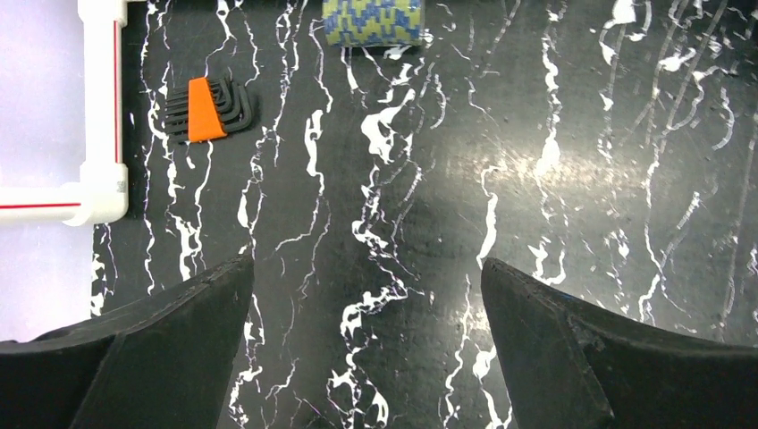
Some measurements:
Operator: Is the white pipe at x=90, y=201 leftward or rightward of the gripper?
Robot: Left.
Operator: depth from camera for the white pipe at x=90, y=201
Robot: 298 mm.
